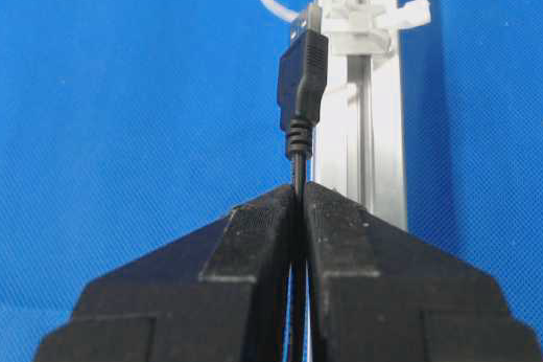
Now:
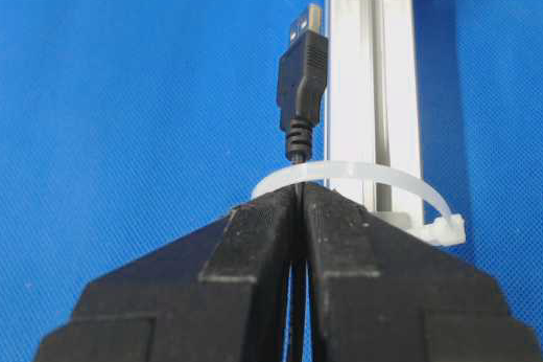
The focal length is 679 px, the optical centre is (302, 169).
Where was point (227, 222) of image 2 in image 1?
on the gripper
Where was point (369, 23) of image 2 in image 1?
out of view
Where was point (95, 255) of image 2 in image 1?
[121, 62]
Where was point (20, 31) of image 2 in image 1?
out of view
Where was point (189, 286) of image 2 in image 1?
on the gripper
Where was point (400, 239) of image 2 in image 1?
on the gripper
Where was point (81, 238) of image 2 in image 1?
[109, 48]
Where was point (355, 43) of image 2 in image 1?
out of view
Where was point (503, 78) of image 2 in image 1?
out of view
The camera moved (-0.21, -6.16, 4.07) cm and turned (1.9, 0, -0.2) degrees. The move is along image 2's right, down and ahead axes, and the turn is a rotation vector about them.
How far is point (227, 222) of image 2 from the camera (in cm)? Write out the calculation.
In image 1: it moves with the camera, so can't triangulate
Depth by eye ≈ 12.5 cm
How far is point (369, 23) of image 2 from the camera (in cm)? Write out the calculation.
In image 1: out of view, so can't triangulate
Depth by eye ≈ 23.9 cm
